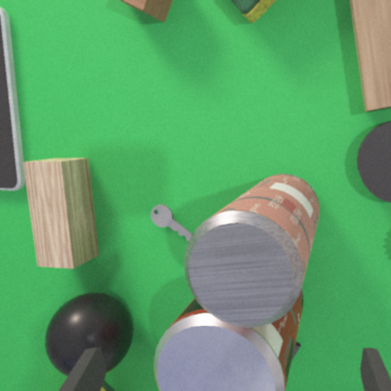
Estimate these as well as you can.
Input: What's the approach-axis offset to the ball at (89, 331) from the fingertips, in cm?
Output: Roughly 12.9 cm ahead of the tips.
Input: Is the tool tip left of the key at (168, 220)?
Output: No.
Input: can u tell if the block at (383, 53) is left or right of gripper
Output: Looks like right.
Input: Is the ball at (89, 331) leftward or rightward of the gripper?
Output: Should be left.
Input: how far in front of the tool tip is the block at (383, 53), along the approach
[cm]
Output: 17.3 cm along the approach axis.
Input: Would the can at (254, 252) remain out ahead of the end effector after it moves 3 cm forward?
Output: Yes.
